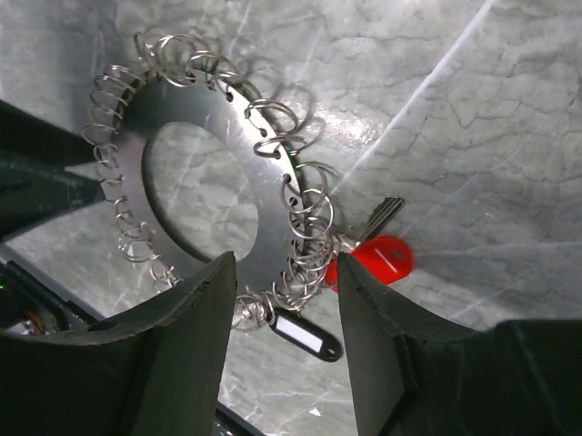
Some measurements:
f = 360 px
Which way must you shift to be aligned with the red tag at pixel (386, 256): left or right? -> Right, judging by the image.
